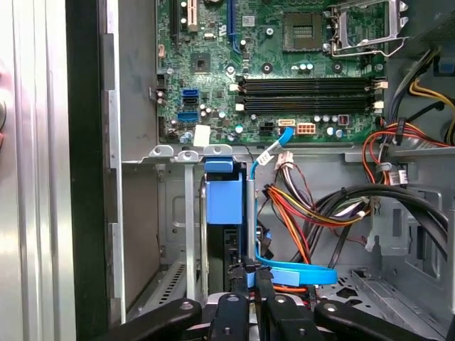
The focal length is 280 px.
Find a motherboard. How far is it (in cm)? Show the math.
Pixel: (250, 69)
Opposite edges: (157, 72), (384, 72)
Size in the image = 384 − 157 = 227 px
True size ≈ 24.4 cm
Depth = focal length × true size / size in the image = 280 × 24.4 / 227 = 30.1 cm
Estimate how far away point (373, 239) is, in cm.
26.4
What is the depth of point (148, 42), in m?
0.287
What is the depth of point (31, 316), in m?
0.343
